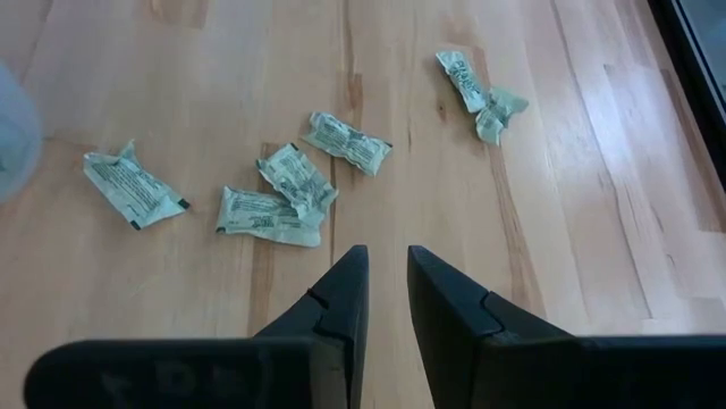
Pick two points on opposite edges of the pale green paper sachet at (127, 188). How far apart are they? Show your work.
Physical size ≈ 2.3 cm
Edges: (111, 203), (146, 172)
Size in pixels = √((146 − 111)² + (203 − 172)²) = 47 px
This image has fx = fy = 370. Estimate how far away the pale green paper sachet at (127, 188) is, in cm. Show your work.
Depth = focal length × physical size ÷ size in pixels = 370 × 2.3 ÷ 47 = 18.1 cm
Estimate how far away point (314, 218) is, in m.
0.213
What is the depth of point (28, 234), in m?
0.180
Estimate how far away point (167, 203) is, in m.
0.197
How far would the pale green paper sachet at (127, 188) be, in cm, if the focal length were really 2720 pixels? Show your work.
Depth = focal length × physical size ÷ size in pixels = 2720 × 2.3 ÷ 47 = 133.1 cm
